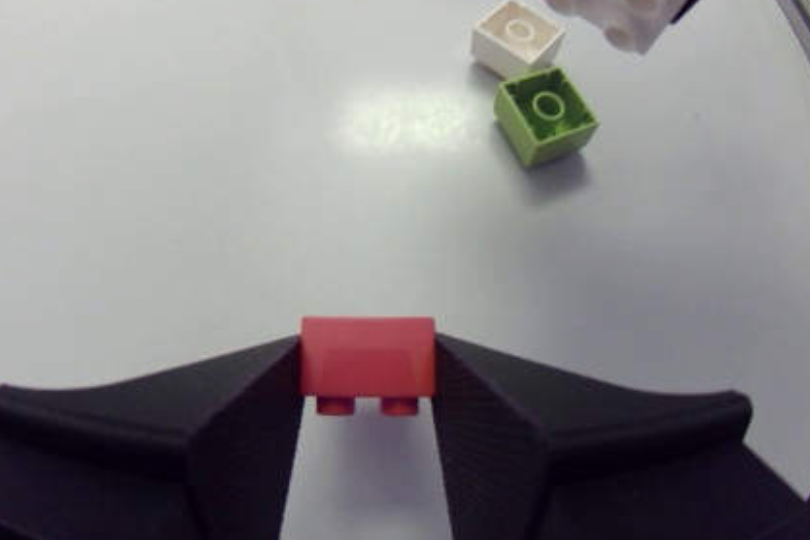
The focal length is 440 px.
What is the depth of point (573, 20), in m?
0.200
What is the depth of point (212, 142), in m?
0.196
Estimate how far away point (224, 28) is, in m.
0.222
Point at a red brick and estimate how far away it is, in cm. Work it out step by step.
Position in the image: (368, 356)
Edge pixels: (367, 317), (367, 397)
Span in the image = 397 - 317 = 80 px
Actual span: about 2.0 cm
Distance = focal length * actual span / span in the image = 440 * 2.0 / 80 = 11.0 cm
